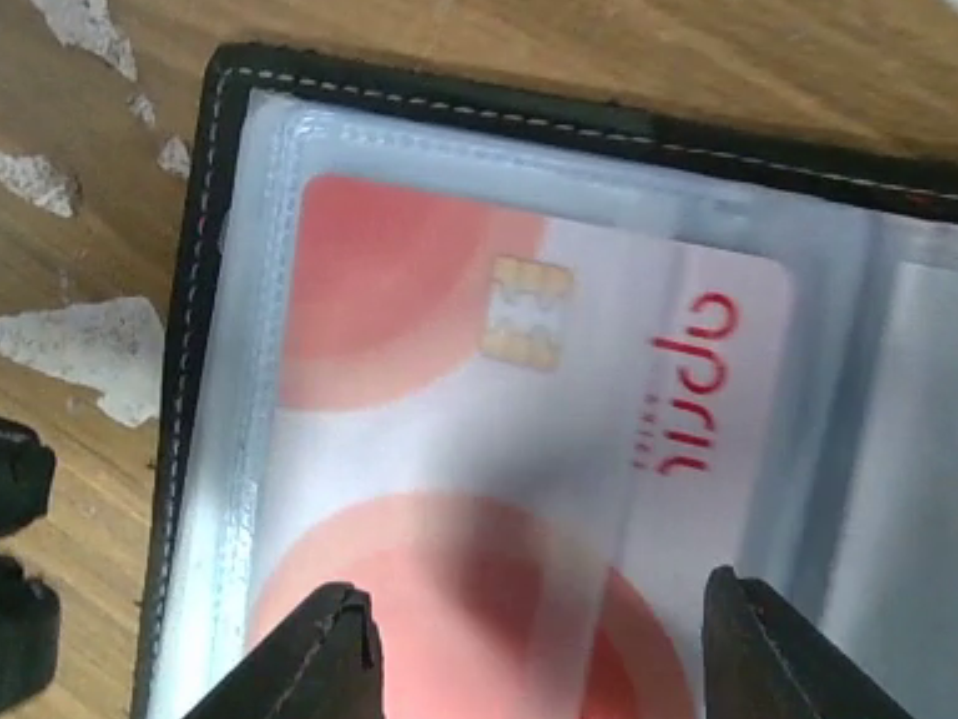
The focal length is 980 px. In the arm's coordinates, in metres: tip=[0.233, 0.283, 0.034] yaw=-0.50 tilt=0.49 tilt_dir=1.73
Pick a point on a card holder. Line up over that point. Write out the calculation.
Card holder: pixel (525, 360)
Spot straight below the gripper: (572, 599)
Error right in the picture ≈ -0.005 m
Error up in the picture ≈ 0.026 m
Picture right, in the arm's axes = (cos(yaw), sin(yaw)) = (cos(-0.50), sin(-0.50)) = (0.878, -0.479)
Picture up, in the arm's axes = (-sin(yaw), cos(yaw)) = (0.479, 0.878)
Move = error right * picture right + error up * picture up = -0.005 * (0.878, -0.479) + 0.026 * (0.479, 0.878) = (0.008, 0.025) m
New position = tip + move = (0.233, 0.283) + (0.008, 0.025) = (0.241, 0.308) m
Length of the move = sqrt(0.008^2 + 0.025^2) = 0.026 m
Lined up before the move (within 0.02 m)? 0.026 >= 0.02, so no
